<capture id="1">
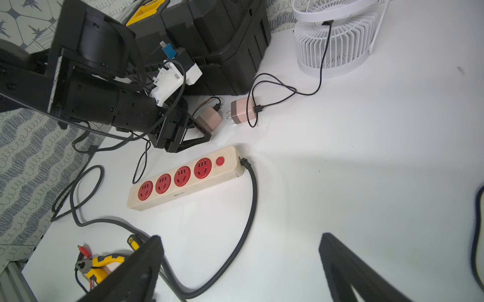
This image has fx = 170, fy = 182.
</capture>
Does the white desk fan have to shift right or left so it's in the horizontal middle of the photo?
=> left
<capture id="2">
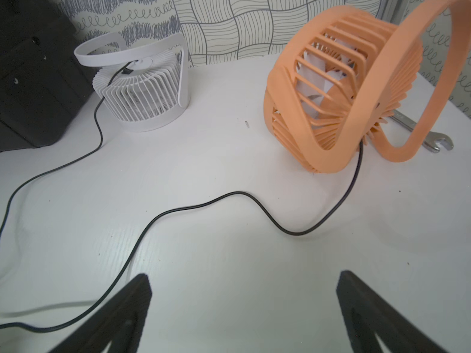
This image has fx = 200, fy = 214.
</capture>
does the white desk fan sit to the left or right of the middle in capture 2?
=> left
